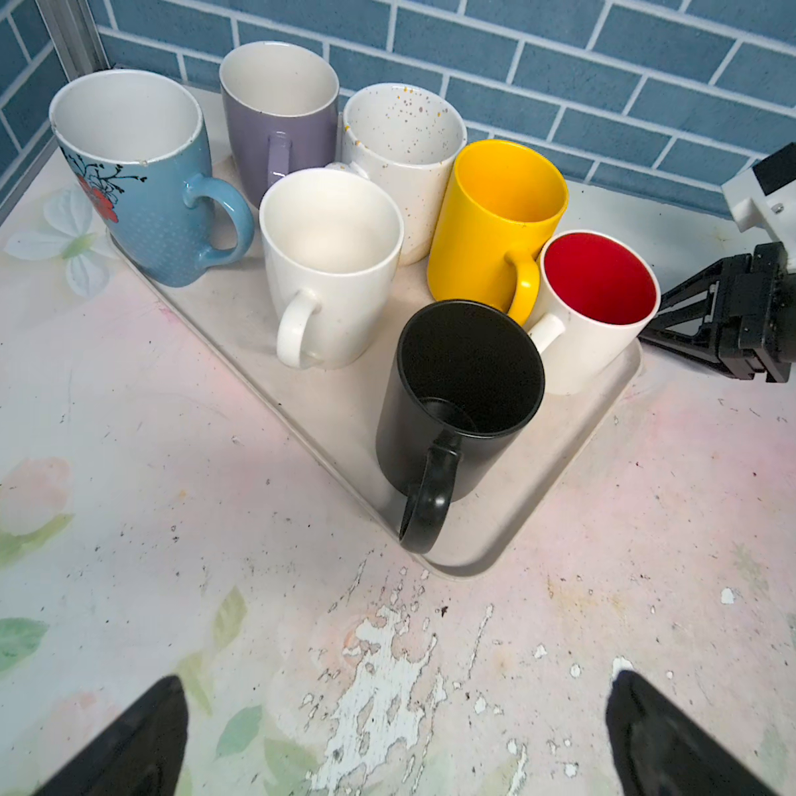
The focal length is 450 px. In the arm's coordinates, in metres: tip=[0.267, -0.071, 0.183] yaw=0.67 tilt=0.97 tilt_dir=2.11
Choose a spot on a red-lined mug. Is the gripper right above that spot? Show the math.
Red-lined mug: at (599, 288)
Spot straight below the gripper: (337, 678)
Gap right in the image ≈ 0.180 m
Gap up in the image ≈ 0.243 m
Image right, in the arm's axes = (cos(yaw), sin(yaw)) = (cos(0.67), sin(0.67)) = (0.784, 0.621)
Image up, in the arm's axes = (-sin(yaw), cos(yaw)) = (-0.621, 0.784)
Move = gap right * image right + gap up * image up = 0.180 * (0.784, 0.621) + 0.243 * (-0.621, 0.784) = (-0.010, 0.302) m
New position = tip + move = (0.267, -0.071) + (-0.010, 0.302) = (0.257, 0.231) m
Length of the move = sqrt((-0.010)^2 + 0.302^2) = 0.302 m
Lined up (within 0.02 m)? 0.302 >= 0.02, so no
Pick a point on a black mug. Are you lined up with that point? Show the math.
Black mug: at (471, 349)
Spot straight below the gripper: (337, 678)
Gap right in the image ≈ 0.069 m
Gap up in the image ≈ 0.169 m
Image right, in the arm's axes = (cos(yaw), sin(yaw)) = (cos(0.67), sin(0.67)) = (0.784, 0.621)
Image up, in the arm's axes = (-sin(yaw), cos(yaw)) = (-0.621, 0.784)
Move = gap right * image right + gap up * image up = 0.069 * (0.784, 0.621) + 0.169 * (-0.621, 0.784) = (-0.051, 0.175) m
New position = tip + move = (0.267, -0.071) + (-0.051, 0.175) = (0.216, 0.104) m
Length of the move = sqrt((-0.051)^2 + 0.175^2) = 0.182 m
Lined up (within 0.02 m)? 0.182 >= 0.02, so no
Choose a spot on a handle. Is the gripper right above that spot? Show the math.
Handle: at (303, 305)
Spot straight below the gripper: (337, 678)
Gap right in the image ≈ -0.035 m
Gap up in the image ≈ 0.167 m
Image right, in the arm's axes = (cos(yaw), sin(yaw)) = (cos(0.67), sin(0.67)) = (0.784, 0.621)
Image up, in the arm's axes = (-sin(yaw), cos(yaw)) = (-0.621, 0.784)
Move = gap right * image right + gap up * image up = -0.035 * (0.784, 0.621) + 0.167 * (-0.621, 0.784) = (-0.131, 0.109) m
New position = tip + move = (0.267, -0.071) + (-0.131, 0.109) = (0.136, 0.038) m
Length of the move = sqrt((-0.131)^2 + 0.109^2) = 0.170 m
Lined up (within 0.02 m)? 0.170 >= 0.02, so no
